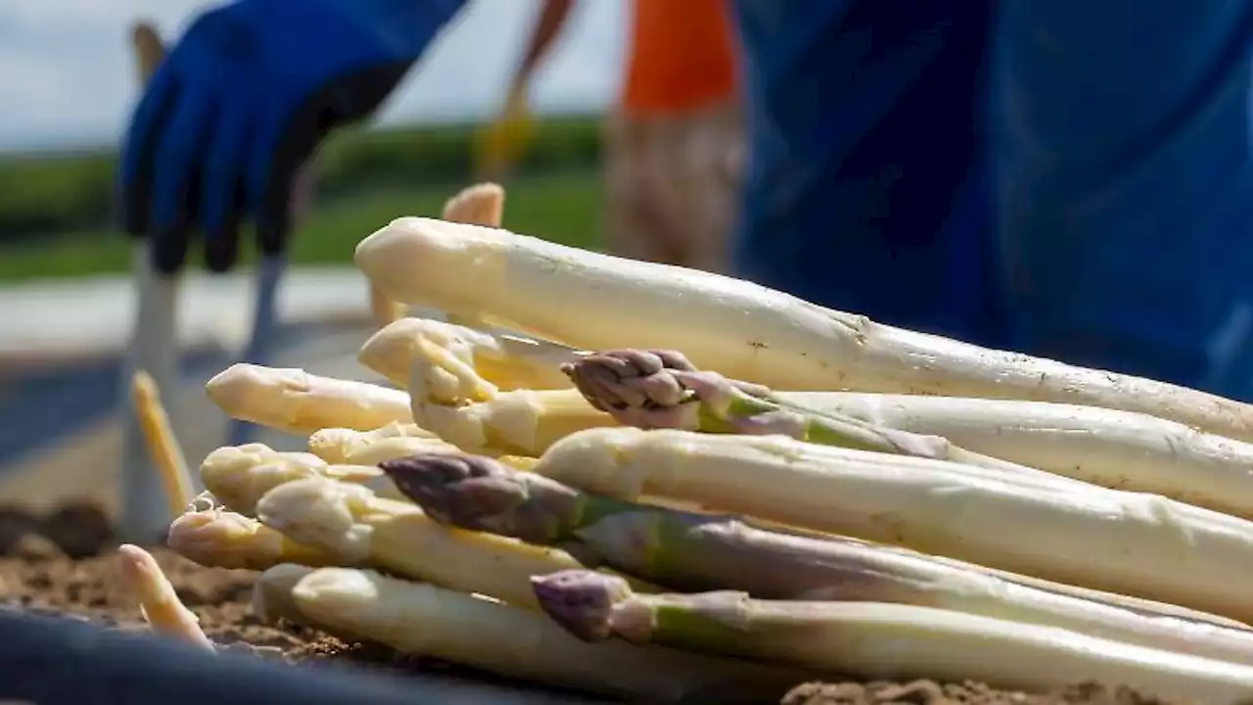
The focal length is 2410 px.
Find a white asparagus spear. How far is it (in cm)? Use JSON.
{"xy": [405, 540], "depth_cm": 67.4}
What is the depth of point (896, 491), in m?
0.657
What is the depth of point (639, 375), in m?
0.654
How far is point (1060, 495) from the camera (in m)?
0.669
